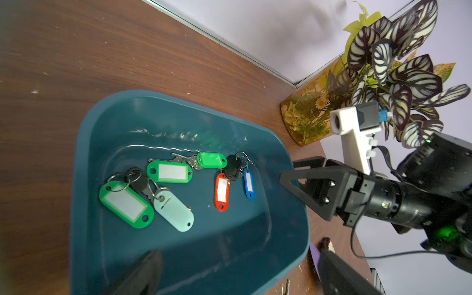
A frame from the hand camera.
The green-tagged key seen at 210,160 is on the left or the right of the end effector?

left

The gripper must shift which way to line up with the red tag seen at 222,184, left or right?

left

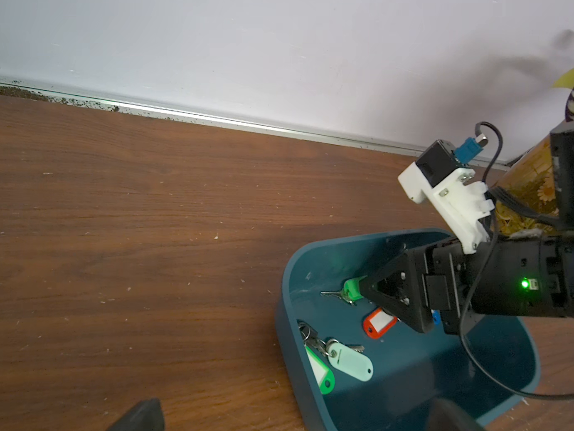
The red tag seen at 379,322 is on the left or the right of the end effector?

right

